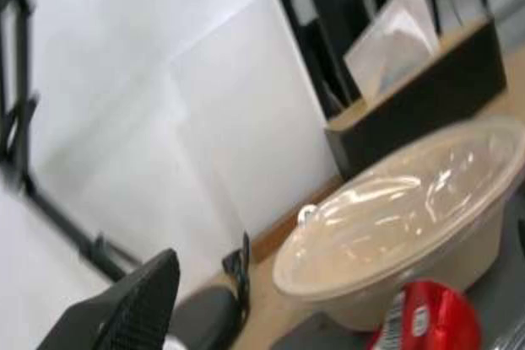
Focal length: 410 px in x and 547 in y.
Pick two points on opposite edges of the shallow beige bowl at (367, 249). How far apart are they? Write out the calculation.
Actual size ≈ 18.8 cm
Edge pixels: (279, 291), (524, 176)
Size in the image = sqrt((524 - 279)^2 + (291 - 176)^2) = 271 px
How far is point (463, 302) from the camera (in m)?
0.240
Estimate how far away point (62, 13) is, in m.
0.509
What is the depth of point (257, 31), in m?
0.518
